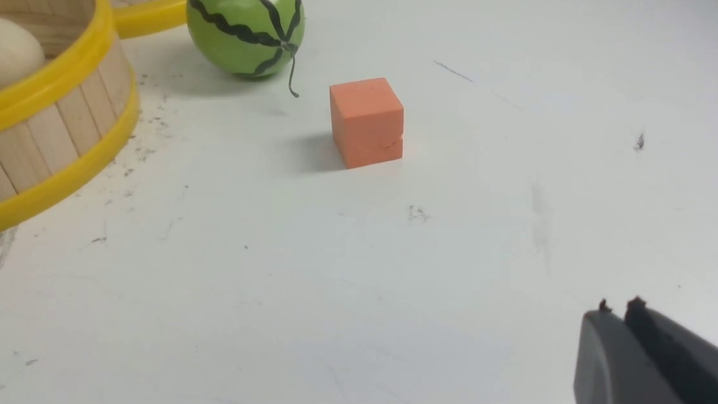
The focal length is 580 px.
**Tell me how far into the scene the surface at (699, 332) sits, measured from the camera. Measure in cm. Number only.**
23.3

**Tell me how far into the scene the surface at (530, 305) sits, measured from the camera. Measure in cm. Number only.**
24.7

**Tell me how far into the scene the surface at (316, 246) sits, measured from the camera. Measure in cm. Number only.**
28.0

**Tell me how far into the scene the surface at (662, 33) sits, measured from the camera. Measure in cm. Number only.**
41.4

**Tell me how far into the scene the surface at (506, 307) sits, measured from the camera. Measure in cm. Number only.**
24.7

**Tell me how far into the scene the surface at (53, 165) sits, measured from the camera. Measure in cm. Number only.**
30.7

